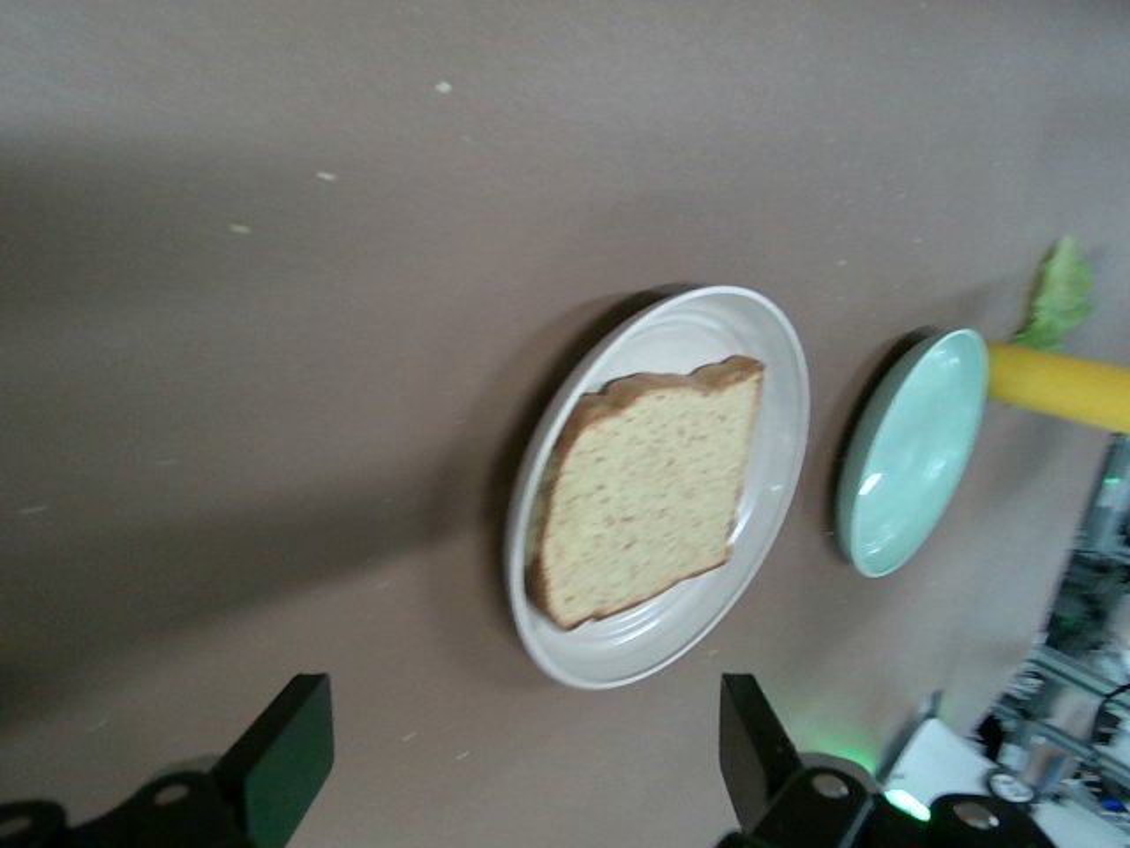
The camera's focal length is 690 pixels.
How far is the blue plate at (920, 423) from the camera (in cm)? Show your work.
Real span ≈ 18.8 cm
Opposite edges: (857, 567), (963, 330)
Span in pixels = sqrt((963 - 857)^2 + (567 - 330)^2) = 260 px
Depth = focal length * real span / span in pixels = 690 * 18.8 / 260 = 49.9 cm
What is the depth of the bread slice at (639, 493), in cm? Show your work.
Real span ≈ 11.3 cm
Opposite edges: (615, 613), (663, 376)
Span in pixels = sqrt((663 - 615)^2 + (613 - 376)^2) = 242 px
Depth = focal length * real span / span in pixels = 690 * 11.3 / 242 = 32.2 cm
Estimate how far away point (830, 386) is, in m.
0.434
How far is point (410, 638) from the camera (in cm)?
27.1
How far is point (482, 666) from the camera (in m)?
0.304
